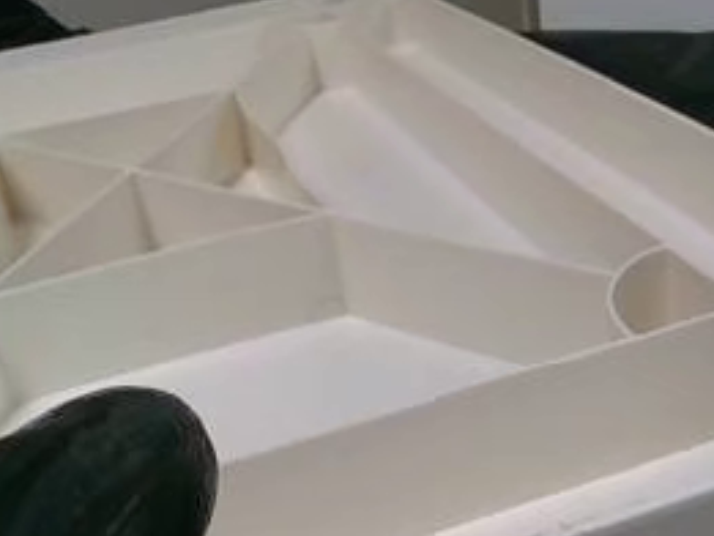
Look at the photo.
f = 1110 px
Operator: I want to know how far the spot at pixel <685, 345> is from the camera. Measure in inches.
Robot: 7.5
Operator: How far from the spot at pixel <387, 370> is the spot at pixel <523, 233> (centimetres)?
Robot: 8.5
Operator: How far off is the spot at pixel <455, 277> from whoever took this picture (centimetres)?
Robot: 25.4
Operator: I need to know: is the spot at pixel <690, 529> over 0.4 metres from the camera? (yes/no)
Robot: no
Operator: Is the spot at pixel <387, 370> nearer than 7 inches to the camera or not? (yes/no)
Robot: no
